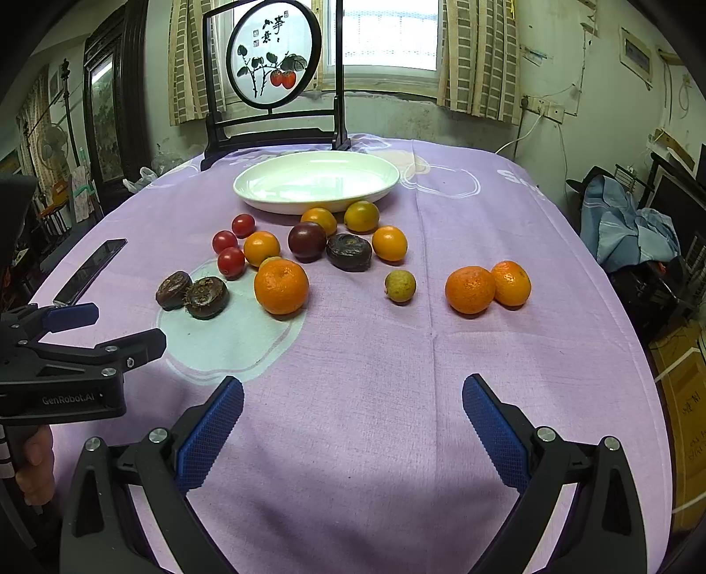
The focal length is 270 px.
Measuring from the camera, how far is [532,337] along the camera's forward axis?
199mm

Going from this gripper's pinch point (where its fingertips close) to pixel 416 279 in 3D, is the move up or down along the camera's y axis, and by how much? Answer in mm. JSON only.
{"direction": "up", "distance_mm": 57}

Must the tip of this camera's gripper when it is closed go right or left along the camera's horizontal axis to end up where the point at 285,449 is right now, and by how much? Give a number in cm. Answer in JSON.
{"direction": "left", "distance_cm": 4.3}

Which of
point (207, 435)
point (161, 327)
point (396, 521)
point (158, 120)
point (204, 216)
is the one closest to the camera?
point (207, 435)

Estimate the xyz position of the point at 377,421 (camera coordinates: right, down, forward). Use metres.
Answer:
(0.015, 0.076, 0.159)

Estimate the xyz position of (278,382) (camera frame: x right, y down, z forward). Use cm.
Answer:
(-5.3, 5.7, 17.9)

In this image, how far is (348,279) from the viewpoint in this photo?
0.255 meters

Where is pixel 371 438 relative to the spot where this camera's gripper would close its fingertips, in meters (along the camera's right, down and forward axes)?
(0.009, 0.047, 0.022)

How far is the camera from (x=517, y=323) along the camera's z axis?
210 millimetres

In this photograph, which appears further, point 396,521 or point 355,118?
point 355,118

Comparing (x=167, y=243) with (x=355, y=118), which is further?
(x=355, y=118)

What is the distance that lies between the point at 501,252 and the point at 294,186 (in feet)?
1.055

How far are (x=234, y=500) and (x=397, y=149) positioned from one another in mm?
643

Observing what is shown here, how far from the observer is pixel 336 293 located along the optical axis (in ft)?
0.787

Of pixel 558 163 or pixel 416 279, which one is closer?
pixel 416 279

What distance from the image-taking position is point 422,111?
934 millimetres

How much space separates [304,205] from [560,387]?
31.5 cm

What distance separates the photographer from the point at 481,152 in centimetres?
57.4

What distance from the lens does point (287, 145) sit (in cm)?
60.8

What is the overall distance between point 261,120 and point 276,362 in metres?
0.601

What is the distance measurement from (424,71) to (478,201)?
36.06 inches

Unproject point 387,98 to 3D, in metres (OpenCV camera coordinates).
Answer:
(0.139, -0.861, 0.919)

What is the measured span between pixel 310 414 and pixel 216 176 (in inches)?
20.84

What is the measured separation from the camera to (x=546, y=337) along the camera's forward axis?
0.198 metres

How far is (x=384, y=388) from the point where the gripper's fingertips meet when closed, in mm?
55

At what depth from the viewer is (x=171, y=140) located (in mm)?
1137

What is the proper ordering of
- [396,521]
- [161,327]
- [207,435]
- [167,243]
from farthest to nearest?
[167,243] → [161,327] → [396,521] → [207,435]
